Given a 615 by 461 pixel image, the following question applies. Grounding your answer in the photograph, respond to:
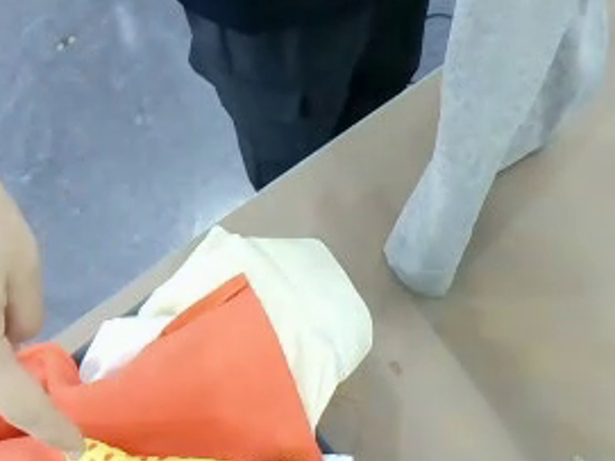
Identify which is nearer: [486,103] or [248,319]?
[486,103]

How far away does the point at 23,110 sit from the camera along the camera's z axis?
178.7 centimetres

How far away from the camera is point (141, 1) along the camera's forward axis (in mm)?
1878

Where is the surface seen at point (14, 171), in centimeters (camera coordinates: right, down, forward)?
(-64.4, -13.0, 172.5)

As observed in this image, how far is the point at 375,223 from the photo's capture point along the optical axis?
674 mm

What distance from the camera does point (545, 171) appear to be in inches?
26.82

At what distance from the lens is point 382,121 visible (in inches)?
28.01

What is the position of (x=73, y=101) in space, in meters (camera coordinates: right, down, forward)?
(-0.527, -0.291, 1.784)

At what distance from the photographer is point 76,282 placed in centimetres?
161.4

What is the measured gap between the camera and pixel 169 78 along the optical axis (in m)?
1.785

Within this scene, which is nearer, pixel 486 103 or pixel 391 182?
pixel 486 103

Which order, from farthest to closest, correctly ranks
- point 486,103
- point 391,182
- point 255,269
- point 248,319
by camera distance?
1. point 391,182
2. point 255,269
3. point 248,319
4. point 486,103

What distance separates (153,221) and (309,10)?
91.5 centimetres

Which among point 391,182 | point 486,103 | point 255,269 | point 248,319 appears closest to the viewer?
point 486,103

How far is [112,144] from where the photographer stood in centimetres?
172.9

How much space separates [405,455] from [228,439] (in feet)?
0.625

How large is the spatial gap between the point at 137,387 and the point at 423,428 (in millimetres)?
240

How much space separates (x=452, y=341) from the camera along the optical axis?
2.071ft

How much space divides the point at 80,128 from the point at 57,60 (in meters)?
0.209

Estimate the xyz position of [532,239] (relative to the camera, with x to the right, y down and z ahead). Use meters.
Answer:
(0.185, 0.007, 0.658)

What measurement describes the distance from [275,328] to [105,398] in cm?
11.3

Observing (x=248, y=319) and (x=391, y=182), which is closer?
(x=248, y=319)
